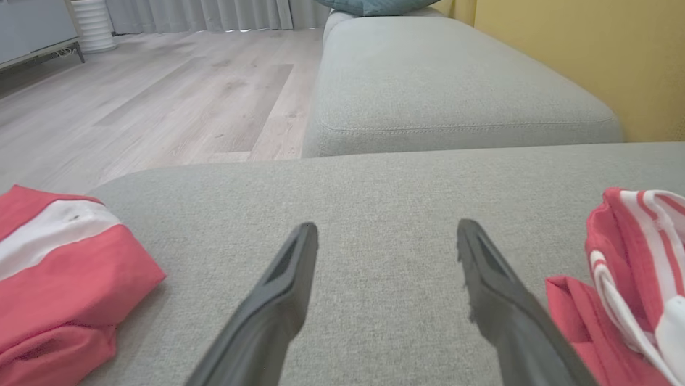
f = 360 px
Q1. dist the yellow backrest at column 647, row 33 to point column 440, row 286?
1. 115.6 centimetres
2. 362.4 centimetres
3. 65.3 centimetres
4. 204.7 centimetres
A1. 3

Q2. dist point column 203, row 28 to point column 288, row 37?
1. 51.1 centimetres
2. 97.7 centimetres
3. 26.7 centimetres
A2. 2

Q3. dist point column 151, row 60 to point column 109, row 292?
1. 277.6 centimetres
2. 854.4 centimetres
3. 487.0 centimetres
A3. 1

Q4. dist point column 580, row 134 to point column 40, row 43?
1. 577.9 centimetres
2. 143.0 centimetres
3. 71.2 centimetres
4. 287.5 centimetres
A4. 4

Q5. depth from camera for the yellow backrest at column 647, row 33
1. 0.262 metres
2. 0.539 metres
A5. 2

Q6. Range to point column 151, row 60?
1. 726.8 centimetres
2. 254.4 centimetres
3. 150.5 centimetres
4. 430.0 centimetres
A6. 2

